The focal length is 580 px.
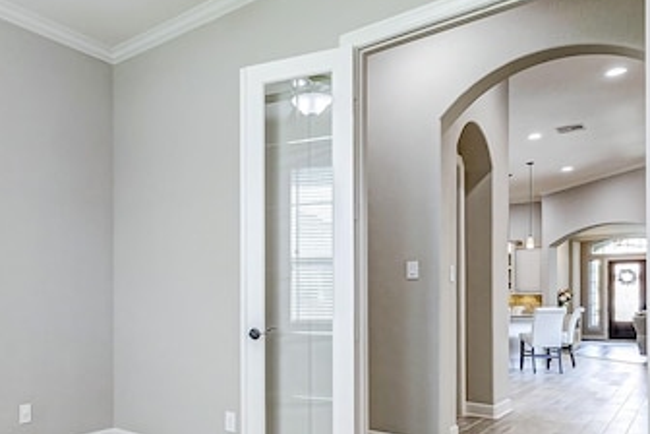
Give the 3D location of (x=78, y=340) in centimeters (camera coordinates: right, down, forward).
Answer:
(-175, 86, 379)

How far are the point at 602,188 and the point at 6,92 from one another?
40.3 ft

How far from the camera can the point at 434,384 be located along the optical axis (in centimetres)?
416

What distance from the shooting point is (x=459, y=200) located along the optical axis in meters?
5.65

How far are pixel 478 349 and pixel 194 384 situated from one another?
9.90 ft

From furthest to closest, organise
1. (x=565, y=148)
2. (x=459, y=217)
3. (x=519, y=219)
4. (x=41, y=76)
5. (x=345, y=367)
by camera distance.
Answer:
(x=519, y=219) → (x=565, y=148) → (x=459, y=217) → (x=41, y=76) → (x=345, y=367)

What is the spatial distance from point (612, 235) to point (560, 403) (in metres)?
11.7

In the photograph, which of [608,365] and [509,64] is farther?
[608,365]

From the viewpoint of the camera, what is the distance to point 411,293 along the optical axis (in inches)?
173

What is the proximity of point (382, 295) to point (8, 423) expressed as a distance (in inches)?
111

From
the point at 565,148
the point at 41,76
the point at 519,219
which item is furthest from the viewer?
the point at 519,219

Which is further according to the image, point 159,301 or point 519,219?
point 519,219

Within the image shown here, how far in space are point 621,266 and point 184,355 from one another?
18266 mm

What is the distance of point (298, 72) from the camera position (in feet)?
10.8

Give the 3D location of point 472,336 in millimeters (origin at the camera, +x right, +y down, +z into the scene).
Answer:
(1348, 1142, 5712)

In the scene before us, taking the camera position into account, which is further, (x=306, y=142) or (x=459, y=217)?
(x=459, y=217)

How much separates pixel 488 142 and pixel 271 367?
11.5ft

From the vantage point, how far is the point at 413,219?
4480mm

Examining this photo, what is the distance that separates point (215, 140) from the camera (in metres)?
3.76

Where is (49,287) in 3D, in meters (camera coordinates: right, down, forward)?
(-1.88, 0.47, 3.65)

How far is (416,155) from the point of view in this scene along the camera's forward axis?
14.8 feet

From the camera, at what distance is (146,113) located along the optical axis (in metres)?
4.12

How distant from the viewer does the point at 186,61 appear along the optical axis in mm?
3969
